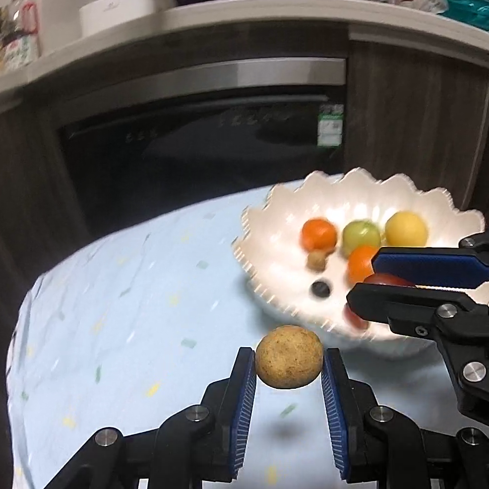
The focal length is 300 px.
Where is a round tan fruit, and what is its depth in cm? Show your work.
Location: (288, 357)
Opposite edges: (254, 357), (323, 357)
Span in pixels = 323 − 254 = 69 px
Actual span ≈ 2.6 cm
Distance = focal length × actual span / span in pixels = 300 × 2.6 / 69 = 11.3 cm
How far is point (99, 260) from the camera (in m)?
0.370
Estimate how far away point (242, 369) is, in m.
0.102
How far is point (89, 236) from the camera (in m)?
0.626
